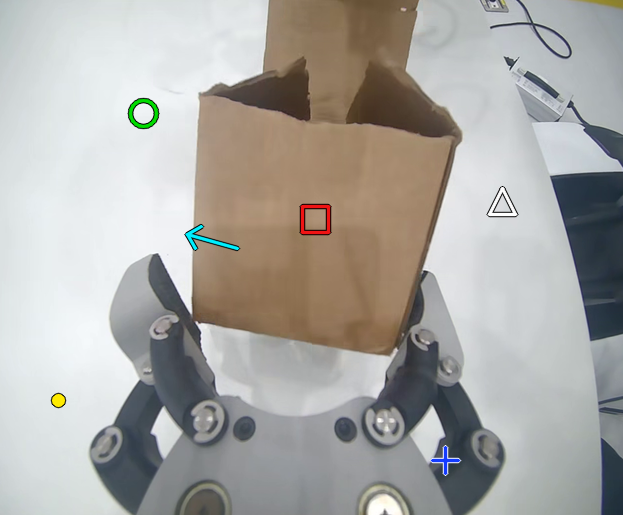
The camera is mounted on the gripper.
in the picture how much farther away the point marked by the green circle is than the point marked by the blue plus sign The gap is 121 mm.
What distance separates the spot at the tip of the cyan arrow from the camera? Around 169 mm.
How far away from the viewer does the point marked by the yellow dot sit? I'd say 140 mm.
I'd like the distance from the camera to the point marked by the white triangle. Looks like 187 mm.
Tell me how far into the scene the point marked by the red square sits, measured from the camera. About 84 mm.
